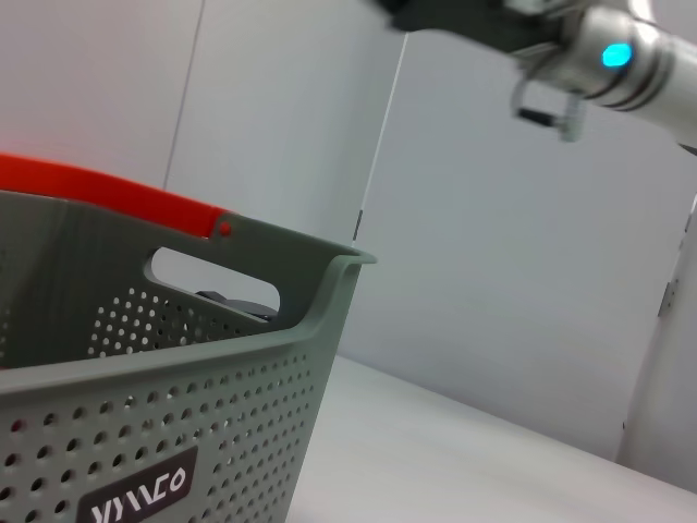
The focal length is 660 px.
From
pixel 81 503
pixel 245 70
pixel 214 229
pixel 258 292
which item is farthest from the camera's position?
pixel 258 292

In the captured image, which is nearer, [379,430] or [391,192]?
[379,430]

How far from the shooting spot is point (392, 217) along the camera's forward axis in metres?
0.907

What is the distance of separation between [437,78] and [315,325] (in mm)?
645

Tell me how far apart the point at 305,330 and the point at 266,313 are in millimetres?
197

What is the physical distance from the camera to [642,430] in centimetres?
79.9

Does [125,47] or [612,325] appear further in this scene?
[612,325]

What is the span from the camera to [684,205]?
2.556ft

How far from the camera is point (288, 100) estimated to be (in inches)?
27.54

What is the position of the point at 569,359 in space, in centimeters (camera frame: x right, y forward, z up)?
(28.1, 82.6, -11.5)

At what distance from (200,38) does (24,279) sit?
0.806 ft

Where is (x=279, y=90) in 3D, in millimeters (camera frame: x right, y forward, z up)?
(-64, 681, 179)

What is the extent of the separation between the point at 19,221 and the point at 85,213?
0.148 feet

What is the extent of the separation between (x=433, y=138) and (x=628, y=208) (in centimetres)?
25.6

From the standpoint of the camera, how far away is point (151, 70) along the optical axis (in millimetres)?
525

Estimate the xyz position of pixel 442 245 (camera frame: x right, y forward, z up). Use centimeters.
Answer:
(13.5, 88.2, 2.7)

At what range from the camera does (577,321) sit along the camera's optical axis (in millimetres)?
823

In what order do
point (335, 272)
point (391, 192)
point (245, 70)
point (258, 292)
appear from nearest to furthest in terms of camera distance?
1. point (335, 272)
2. point (245, 70)
3. point (258, 292)
4. point (391, 192)

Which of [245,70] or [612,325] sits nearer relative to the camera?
[245,70]

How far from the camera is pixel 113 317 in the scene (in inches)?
18.81

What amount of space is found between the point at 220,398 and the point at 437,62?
2.345 ft

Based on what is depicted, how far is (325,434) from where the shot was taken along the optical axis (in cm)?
63.3

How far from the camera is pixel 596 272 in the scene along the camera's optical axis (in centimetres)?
81.4
